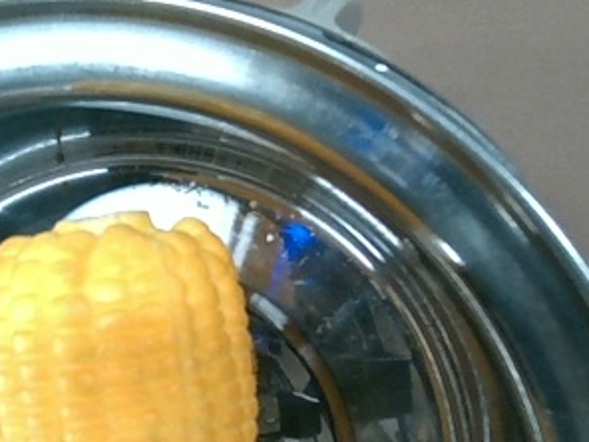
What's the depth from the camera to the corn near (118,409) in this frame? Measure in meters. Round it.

Roughly 0.12 meters.

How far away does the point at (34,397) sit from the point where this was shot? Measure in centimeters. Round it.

Roughly 12 centimeters.

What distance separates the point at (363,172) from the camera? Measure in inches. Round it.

Roughly 6 inches.

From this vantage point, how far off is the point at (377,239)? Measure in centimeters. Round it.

Roughly 18 centimeters.

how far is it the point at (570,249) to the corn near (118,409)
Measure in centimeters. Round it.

Roughly 8 centimeters.

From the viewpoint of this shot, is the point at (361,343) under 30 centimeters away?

Yes.

